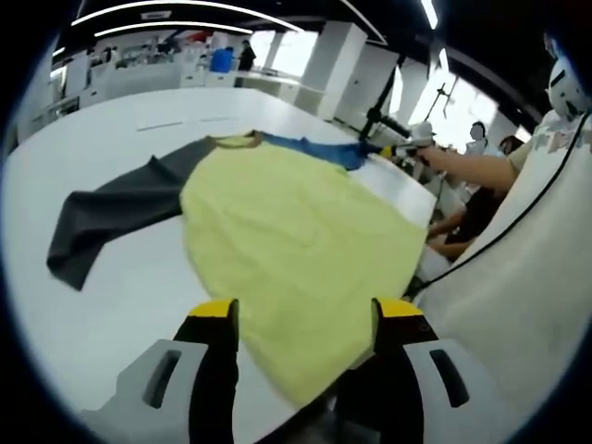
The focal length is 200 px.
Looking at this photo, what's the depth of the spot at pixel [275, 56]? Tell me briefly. Roughly 425.6 cm from the viewpoint.
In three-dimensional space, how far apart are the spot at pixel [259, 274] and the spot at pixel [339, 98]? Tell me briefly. Close to 473.8 cm.
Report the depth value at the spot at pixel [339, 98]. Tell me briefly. 389.4 cm.
